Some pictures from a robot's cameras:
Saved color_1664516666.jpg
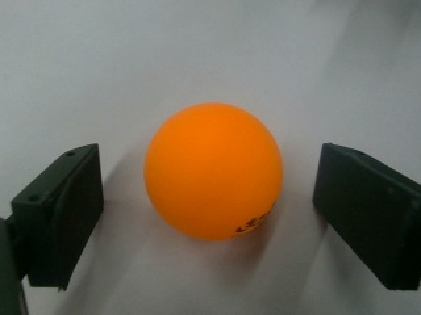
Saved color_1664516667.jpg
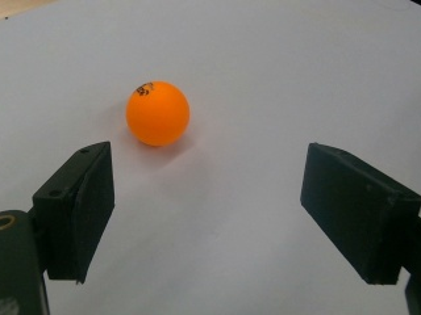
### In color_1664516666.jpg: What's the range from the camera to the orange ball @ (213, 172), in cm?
Its depth is about 6.8 cm.

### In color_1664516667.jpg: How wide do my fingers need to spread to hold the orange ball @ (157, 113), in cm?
Best guess: 3.9 cm.

